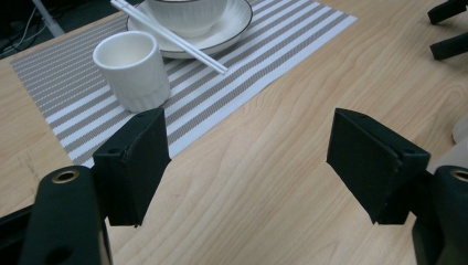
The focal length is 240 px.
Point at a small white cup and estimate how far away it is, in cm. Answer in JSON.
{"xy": [133, 69], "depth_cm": 22.6}
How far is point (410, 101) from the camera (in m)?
0.279
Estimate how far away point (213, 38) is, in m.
0.351
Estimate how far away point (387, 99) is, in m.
0.281
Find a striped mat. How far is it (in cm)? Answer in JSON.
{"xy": [72, 105], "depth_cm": 29.0}
